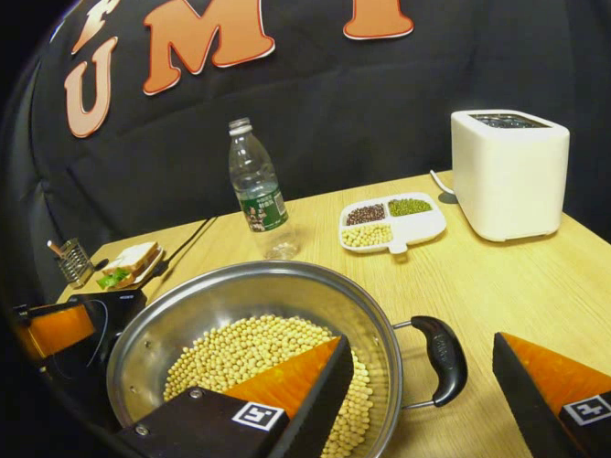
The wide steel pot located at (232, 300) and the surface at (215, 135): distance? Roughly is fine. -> 21 in
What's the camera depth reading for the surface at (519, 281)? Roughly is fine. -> 10 in
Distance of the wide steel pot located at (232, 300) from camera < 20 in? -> yes
